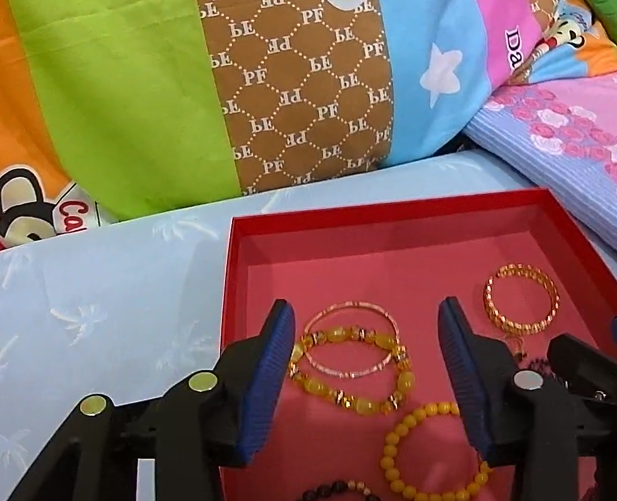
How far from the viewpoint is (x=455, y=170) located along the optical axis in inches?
13.95

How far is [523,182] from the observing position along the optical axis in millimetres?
337

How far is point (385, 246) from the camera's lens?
28.7 cm

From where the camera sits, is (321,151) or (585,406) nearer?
(585,406)

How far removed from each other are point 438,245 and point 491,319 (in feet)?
0.247

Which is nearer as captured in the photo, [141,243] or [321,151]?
[141,243]

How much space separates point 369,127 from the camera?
1.035 ft

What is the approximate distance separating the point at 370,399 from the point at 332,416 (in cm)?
2.4

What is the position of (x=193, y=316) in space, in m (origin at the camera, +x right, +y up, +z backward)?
(-0.082, -0.047, -0.266)

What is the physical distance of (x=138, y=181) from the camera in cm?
29.7

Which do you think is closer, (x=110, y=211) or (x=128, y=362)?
(x=128, y=362)

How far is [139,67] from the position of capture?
242 millimetres

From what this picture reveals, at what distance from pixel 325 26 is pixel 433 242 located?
186 mm

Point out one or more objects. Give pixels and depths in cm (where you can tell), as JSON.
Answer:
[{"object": "thin gold bangle", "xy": [329, 319]}, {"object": "red tray", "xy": [238, 301]}, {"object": "pale blue sheet", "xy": [67, 319], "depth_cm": 26.8}, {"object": "yellow stone bracelet", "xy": [358, 395]}, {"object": "amber bead bracelet", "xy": [437, 455]}]

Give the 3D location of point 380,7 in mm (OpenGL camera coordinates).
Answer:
(53, 194, -263)

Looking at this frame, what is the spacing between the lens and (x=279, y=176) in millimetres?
326

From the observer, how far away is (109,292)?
0.920ft

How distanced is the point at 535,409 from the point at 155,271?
0.915 feet
